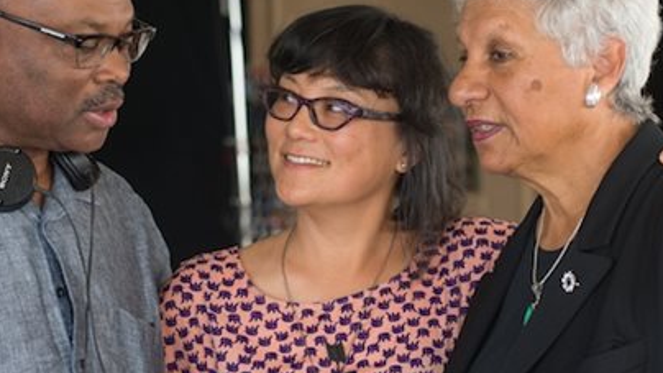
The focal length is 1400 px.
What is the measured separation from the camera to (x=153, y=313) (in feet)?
8.46

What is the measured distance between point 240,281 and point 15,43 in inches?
27.7

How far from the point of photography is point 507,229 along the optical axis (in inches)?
110

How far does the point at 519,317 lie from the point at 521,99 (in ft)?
1.27

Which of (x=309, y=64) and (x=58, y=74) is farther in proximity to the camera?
(x=309, y=64)

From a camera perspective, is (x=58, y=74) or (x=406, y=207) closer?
(x=58, y=74)

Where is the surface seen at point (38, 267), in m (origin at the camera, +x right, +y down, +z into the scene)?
(-0.47, 0.13, 2.25)

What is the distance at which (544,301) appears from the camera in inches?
90.3

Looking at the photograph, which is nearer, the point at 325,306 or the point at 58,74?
the point at 58,74

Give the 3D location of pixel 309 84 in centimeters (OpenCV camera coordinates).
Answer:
(-4, -19, 262)

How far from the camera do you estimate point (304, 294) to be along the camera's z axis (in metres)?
2.68

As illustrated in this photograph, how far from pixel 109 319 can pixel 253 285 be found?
1.24 ft

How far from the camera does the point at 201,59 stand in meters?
6.93

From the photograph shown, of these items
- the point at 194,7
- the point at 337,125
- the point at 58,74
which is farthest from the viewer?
the point at 194,7

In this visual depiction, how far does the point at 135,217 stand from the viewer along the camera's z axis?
2.65 metres

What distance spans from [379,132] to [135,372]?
654mm

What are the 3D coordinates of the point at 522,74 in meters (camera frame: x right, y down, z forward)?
(0.31, -0.18, 2.32)

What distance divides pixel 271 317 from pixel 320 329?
95 millimetres

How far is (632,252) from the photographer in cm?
216

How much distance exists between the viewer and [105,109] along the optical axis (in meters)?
2.29

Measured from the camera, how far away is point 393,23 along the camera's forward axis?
2.70 meters

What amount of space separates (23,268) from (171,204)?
4.80 metres

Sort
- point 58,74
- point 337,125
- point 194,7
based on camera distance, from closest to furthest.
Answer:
point 58,74
point 337,125
point 194,7
